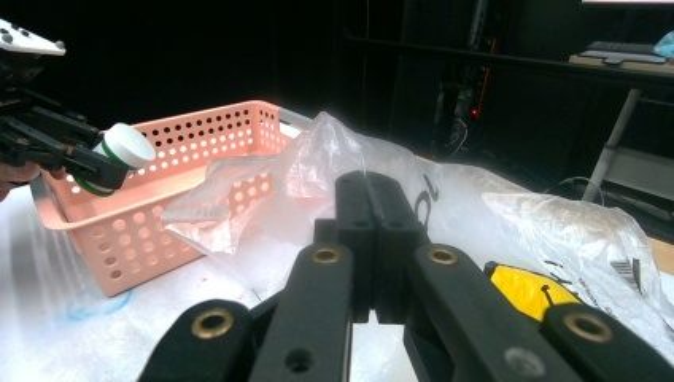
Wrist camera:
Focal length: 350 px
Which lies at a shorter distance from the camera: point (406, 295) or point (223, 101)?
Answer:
Point (406, 295).
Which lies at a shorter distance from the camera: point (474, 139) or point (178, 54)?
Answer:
Point (178, 54).
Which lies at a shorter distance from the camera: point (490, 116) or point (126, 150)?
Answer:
Point (126, 150).
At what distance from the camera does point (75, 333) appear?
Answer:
26.6 cm.
